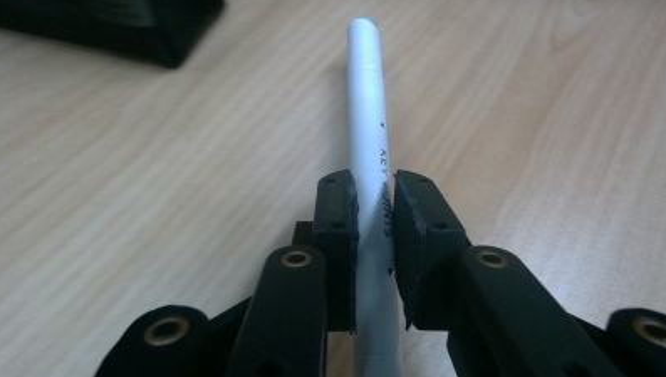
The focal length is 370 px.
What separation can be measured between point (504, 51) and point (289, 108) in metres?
0.101

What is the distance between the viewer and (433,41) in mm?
166

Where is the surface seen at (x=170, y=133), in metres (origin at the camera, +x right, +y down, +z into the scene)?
(-0.063, -0.021, 0.142)

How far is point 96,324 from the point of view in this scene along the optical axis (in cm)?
11.0

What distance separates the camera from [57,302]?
11.3cm

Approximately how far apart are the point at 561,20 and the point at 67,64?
0.746 feet

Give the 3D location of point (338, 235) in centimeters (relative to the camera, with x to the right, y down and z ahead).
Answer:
(0.1, 1.0, 7.5)

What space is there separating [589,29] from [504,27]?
0.136 ft

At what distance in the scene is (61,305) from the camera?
112 millimetres

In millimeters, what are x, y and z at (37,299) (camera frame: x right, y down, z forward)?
(-91, 34, 113)

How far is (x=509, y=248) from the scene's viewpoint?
0.121 m

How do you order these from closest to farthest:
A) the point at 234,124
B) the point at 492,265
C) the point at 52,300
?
the point at 492,265 → the point at 52,300 → the point at 234,124

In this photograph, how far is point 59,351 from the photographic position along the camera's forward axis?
0.106m

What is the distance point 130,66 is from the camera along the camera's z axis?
15.8cm

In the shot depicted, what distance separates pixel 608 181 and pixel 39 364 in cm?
19.6

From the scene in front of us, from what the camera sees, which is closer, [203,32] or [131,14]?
[131,14]

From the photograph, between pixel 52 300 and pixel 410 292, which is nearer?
pixel 410 292

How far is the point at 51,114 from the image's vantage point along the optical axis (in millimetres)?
146

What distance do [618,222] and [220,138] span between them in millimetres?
148

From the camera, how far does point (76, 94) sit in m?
0.151

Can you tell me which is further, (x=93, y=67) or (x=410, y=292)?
(x=93, y=67)

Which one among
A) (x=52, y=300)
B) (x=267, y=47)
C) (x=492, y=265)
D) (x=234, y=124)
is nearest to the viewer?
(x=492, y=265)

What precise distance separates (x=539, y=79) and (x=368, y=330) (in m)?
0.134
